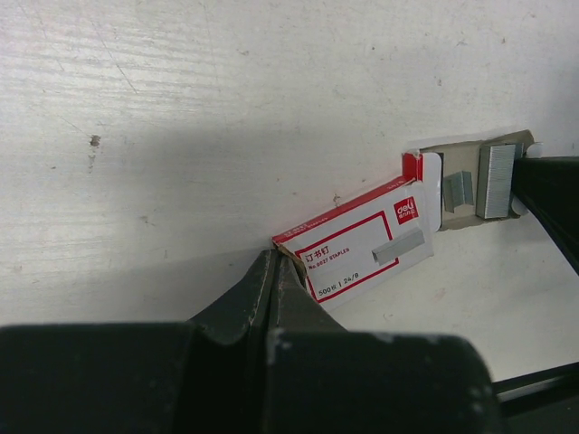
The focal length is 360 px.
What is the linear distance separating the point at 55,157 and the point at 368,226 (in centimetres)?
12.0

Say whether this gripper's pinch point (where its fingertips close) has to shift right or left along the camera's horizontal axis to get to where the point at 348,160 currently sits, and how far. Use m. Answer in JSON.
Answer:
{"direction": "right", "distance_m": 0.031}

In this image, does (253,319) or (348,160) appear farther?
(348,160)

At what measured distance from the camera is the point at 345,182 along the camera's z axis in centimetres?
15.5

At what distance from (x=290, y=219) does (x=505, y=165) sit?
109 millimetres

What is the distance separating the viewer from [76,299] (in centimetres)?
13.1

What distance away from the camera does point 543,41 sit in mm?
172

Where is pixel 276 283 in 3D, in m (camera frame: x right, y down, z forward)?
(-0.003, 0.019, 0.107)

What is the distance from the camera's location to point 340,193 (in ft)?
0.512

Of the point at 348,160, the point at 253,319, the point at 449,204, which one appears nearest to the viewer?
the point at 253,319

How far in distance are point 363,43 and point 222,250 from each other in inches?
3.99

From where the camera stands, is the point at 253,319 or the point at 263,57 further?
the point at 263,57

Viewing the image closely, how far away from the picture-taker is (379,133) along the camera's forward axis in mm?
155

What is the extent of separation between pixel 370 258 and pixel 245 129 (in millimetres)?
75

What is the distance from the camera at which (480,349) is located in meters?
0.211

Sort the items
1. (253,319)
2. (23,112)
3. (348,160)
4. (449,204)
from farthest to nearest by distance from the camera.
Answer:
(449,204), (348,160), (23,112), (253,319)

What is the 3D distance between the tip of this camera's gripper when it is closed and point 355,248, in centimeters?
3.5

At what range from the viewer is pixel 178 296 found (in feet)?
0.470

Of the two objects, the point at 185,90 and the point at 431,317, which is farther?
the point at 431,317

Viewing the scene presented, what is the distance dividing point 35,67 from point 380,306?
0.169m

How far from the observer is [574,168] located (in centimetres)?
14.8

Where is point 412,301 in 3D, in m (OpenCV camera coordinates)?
(0.065, 0.042, 0.184)

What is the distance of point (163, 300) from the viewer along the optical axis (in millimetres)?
142

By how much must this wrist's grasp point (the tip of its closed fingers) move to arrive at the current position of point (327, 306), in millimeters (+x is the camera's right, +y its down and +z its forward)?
(22, 20, 5)

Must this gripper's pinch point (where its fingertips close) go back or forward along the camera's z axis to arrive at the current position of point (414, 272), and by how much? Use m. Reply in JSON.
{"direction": "forward", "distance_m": 0.031}

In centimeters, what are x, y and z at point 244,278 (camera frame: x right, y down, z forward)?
(-1.3, 1.8, 11.2)

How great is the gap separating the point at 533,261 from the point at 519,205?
0.173ft
